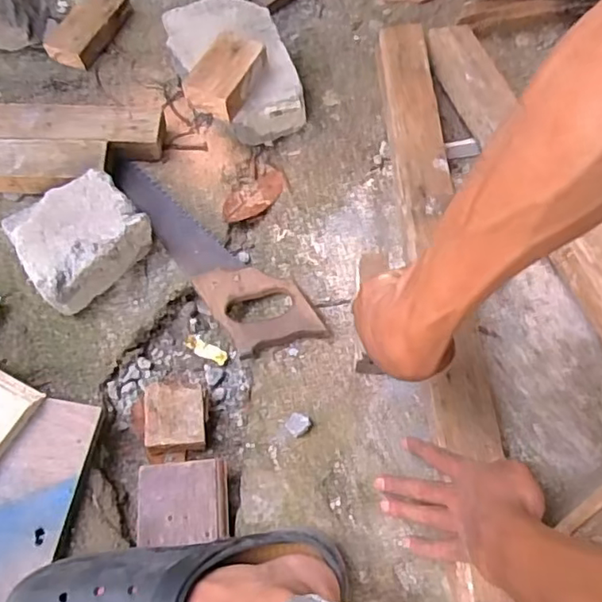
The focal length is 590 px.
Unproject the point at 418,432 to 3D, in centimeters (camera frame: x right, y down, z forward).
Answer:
(12.0, 13.5, 60.1)

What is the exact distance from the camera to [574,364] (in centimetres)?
64.3

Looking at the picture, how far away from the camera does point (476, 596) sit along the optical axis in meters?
0.50

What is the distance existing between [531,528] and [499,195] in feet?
0.72

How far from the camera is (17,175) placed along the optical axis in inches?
26.83

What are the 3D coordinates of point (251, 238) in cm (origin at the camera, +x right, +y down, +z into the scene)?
(-6.1, -7.7, 72.2)

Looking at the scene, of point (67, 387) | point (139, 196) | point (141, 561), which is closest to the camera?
point (141, 561)

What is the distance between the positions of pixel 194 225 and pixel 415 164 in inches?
10.77

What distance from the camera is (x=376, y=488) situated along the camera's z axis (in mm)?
570

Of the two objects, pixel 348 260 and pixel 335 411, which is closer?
pixel 335 411

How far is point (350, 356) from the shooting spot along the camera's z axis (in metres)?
0.64

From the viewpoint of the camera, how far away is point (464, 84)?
0.75m

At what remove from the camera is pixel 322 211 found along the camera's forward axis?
71.4 centimetres

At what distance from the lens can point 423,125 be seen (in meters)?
0.73

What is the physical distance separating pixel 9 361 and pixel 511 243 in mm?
548

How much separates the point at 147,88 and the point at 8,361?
0.41 metres

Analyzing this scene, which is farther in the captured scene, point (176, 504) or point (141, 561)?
point (176, 504)

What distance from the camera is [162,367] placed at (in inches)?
26.41

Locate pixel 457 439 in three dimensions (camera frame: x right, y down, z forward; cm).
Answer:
(14.7, 13.0, 55.1)

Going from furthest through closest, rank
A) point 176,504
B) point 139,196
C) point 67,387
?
point 139,196 > point 67,387 > point 176,504

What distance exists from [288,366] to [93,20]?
1.812 feet

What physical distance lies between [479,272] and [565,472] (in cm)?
37.8
